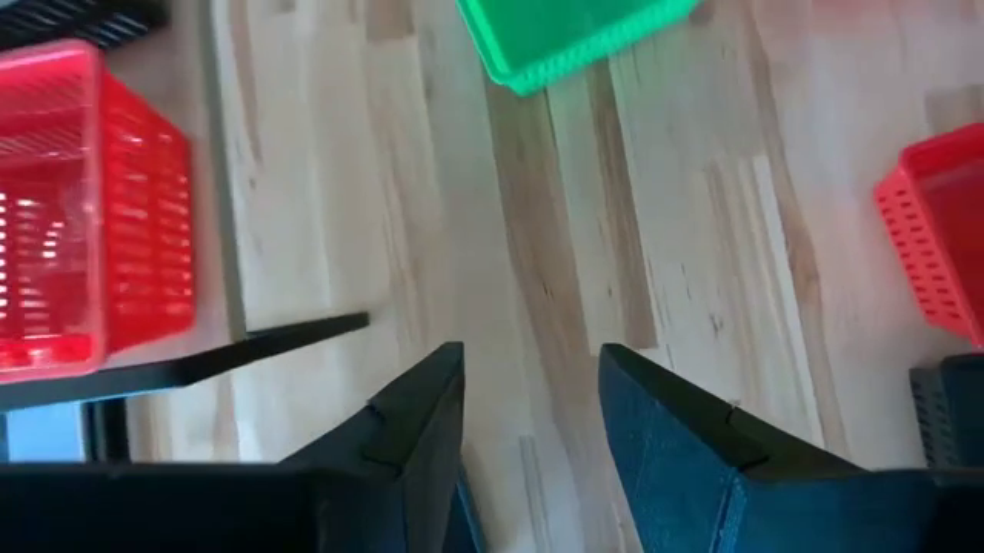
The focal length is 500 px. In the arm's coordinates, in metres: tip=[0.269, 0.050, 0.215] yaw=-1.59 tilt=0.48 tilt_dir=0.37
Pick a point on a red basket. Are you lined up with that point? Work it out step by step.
Red basket: pixel (97, 269)
Where the gripper would land: (578, 339)
Error right in the picture: about -0.149 m
Error up in the picture: about 0.027 m
Picture right, in the arm's axes = (cos(yaw), sin(yaw)) = (cos(-1.59), sin(-1.59)) = (-0.019, -1.000)
Picture up, in the arm's axes = (-sin(yaw), cos(yaw)) = (1.000, -0.019)
Move = error right * picture right + error up * picture up = -0.149 * (-0.019, -1.000) + 0.027 * (1.000, -0.019) = (0.030, 0.148) m
Goal = tip + move = (0.269, 0.050) + (0.030, 0.148) = (0.299, 0.198) m
Distance to move = sqrt(0.030^2 + 0.148^2) = 0.151 m
Lined up (within 0.02 m)? 0.151 >= 0.02, so no
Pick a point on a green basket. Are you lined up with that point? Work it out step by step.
Green basket: pixel (541, 37)
Where the gripper would land: (578, 339)
Error right in the picture: about -0.021 m
Error up in the picture: about 0.213 m
Picture right, in the arm's axes = (cos(yaw), sin(yaw)) = (cos(-1.59), sin(-1.59)) = (-0.019, -1.000)
Picture up, in the arm's axes = (-sin(yaw), cos(yaw)) = (1.000, -0.019)
Move = error right * picture right + error up * picture up = -0.021 * (-0.019, -1.000) + 0.213 * (1.000, -0.019) = (0.213, 0.017) m
Goal = tip + move = (0.269, 0.050) + (0.213, 0.017) = (0.482, 0.067) m
Distance to move = sqrt(0.213^2 + 0.017^2) = 0.214 m
Lined up (within 0.02 m)? 0.214 >= 0.02, so no
